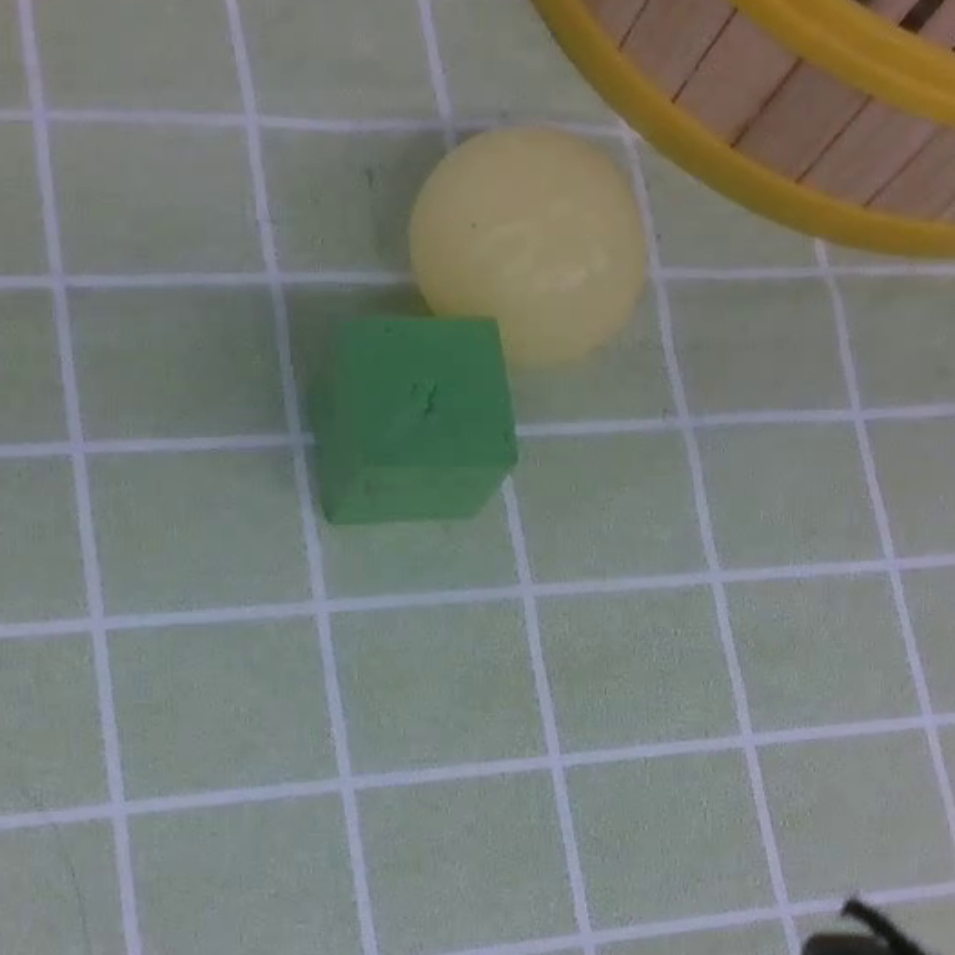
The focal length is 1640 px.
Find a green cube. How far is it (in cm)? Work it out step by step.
Location: (413, 416)
Edge pixels: (407, 316), (417, 521)
Size in the image = sqrt((417 - 407)^2 + (521 - 316)^2) = 205 px
True size ≈ 4.5 cm
Depth = focal length * true size / size in the image = 1640 * 4.5 / 205 = 36.0 cm
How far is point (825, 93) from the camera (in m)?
0.377
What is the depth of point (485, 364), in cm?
34.6
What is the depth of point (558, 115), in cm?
40.9
